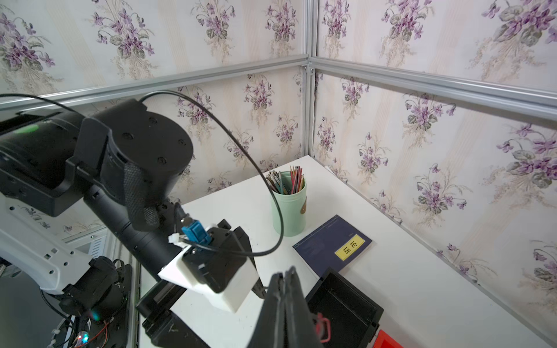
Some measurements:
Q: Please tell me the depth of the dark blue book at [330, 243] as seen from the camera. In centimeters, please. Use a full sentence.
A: The camera sees the dark blue book at [330, 243] at a depth of 55 cm.
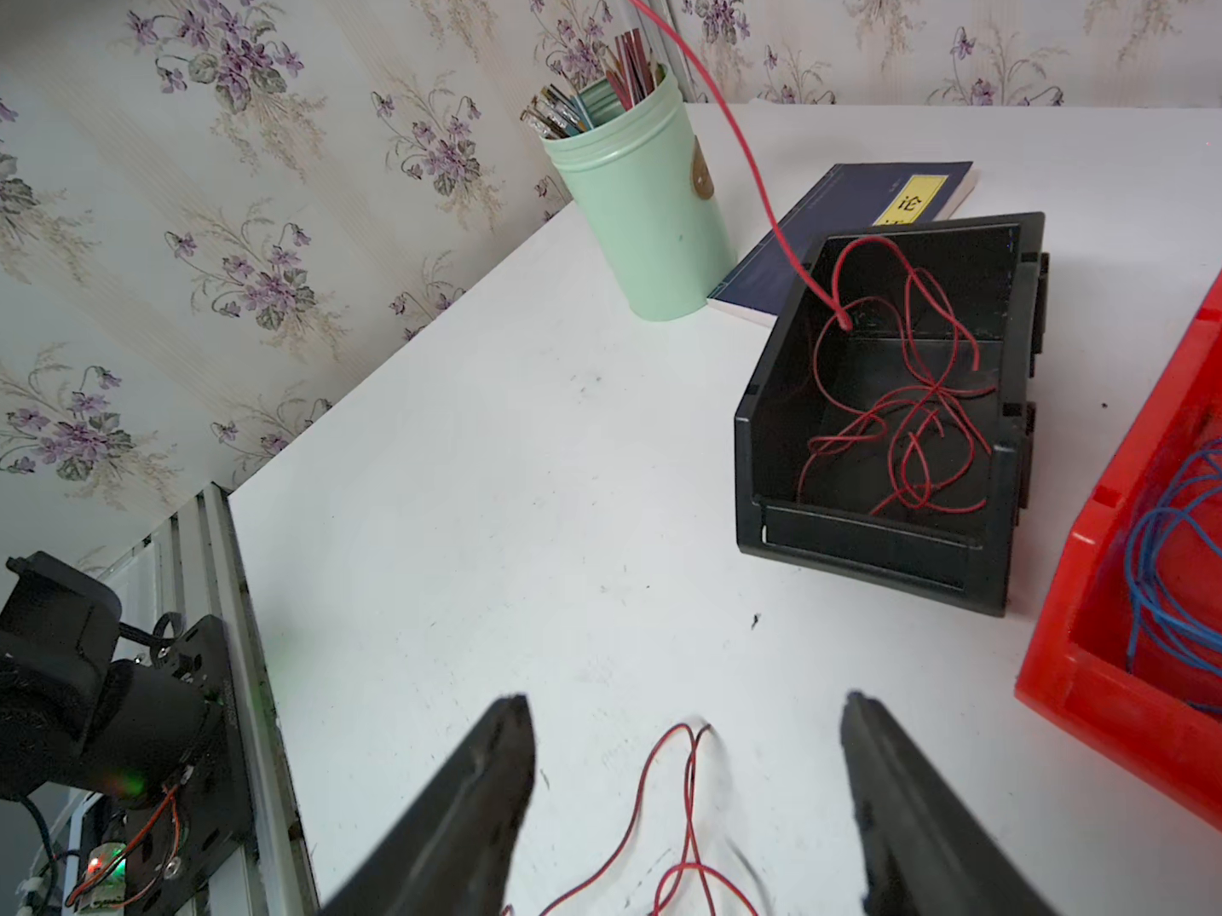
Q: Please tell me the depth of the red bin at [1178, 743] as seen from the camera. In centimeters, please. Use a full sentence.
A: The camera sees the red bin at [1178, 743] at a depth of 18 cm.
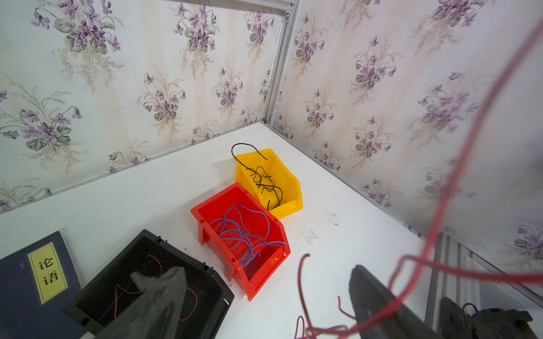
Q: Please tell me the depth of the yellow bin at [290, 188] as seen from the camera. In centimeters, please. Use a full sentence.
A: The camera sees the yellow bin at [290, 188] at a depth of 51 cm.
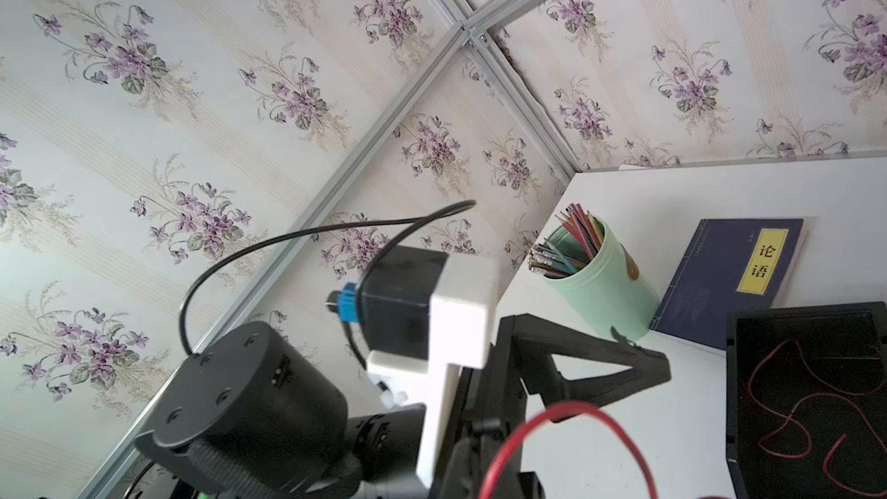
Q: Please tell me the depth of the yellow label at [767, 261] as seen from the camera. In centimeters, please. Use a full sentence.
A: The camera sees the yellow label at [767, 261] at a depth of 48 cm.
